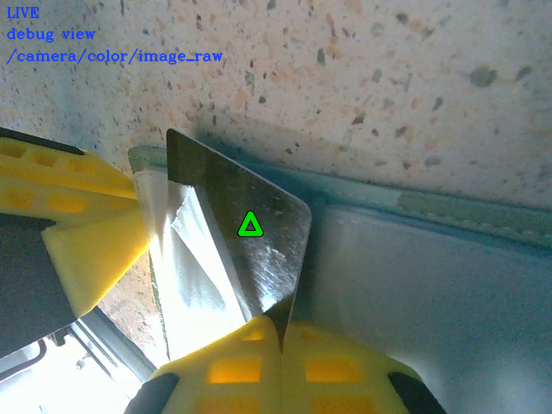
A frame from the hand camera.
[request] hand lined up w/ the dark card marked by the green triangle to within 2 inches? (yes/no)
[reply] yes
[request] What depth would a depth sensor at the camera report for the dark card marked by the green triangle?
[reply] 3.4 inches
